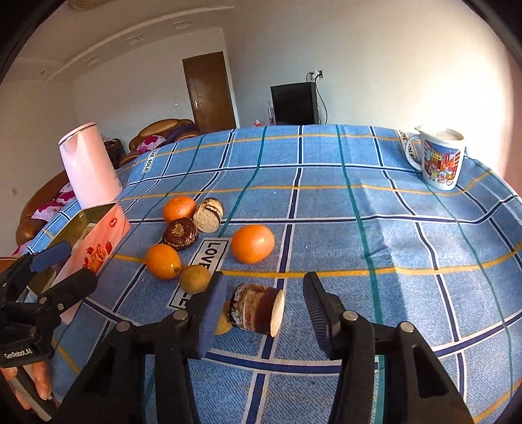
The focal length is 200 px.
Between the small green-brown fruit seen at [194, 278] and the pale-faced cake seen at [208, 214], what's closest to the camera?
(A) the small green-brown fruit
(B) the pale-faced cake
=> A
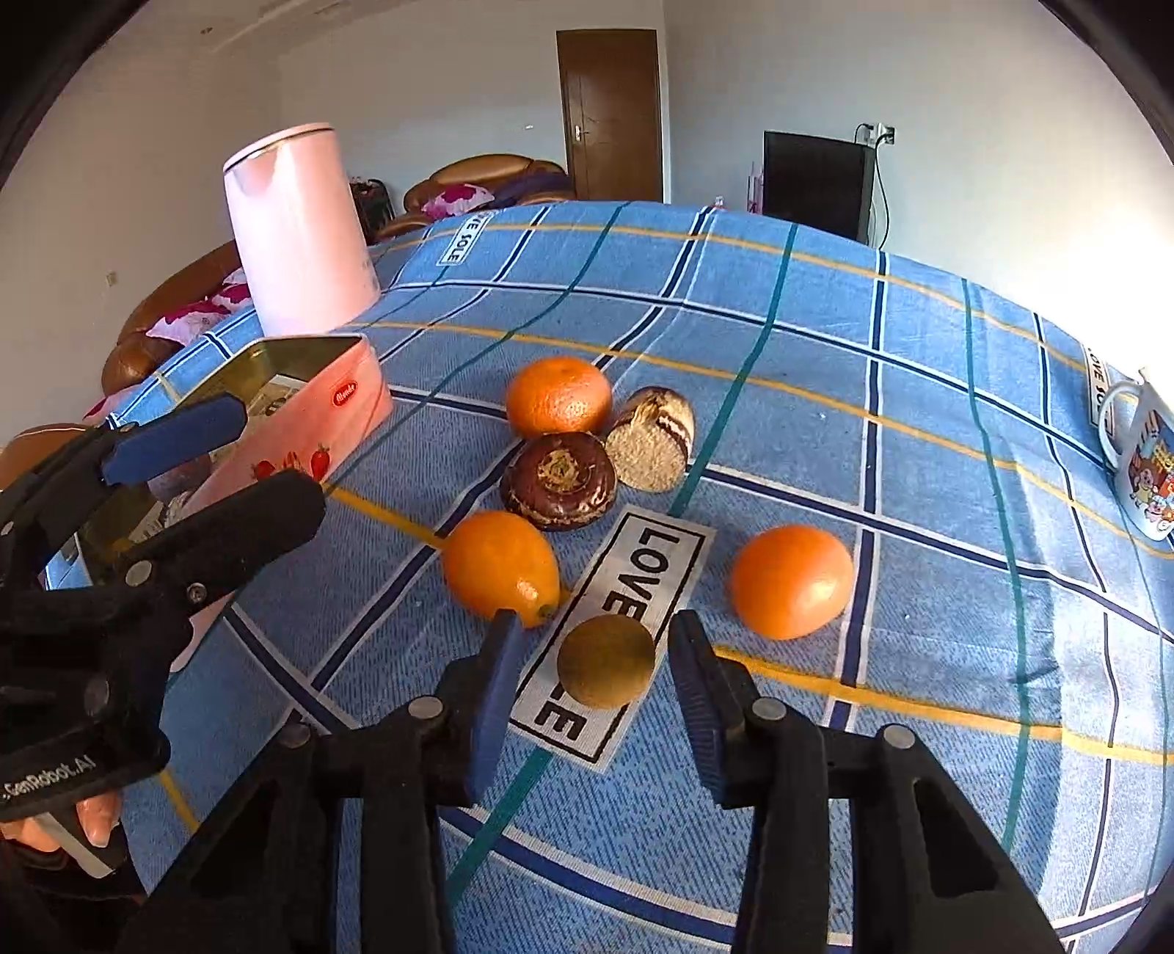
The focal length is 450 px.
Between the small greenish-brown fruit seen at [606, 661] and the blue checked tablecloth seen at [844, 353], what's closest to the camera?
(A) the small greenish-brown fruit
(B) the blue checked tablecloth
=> A
